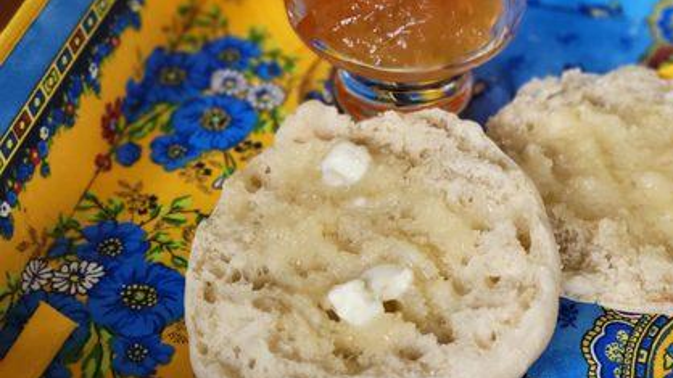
### How far away from the viewer does the butter pat located at 355,303 sit in inches? No need to be exact.
15 inches.

### please estimate depth for the split english muffin located at 369,274
(Unit: inches) No need to be exact.
15 inches.

### Report the point-to-point distance between the point at 240,319 and the butter pat located at 355,303. (Unit: inches) No need to be exact.
1 inch.

### Let me check the distance from the point at 248,66 to the split english muffin located at 369,274. (Unit: inches) No need to be exact.
5 inches.

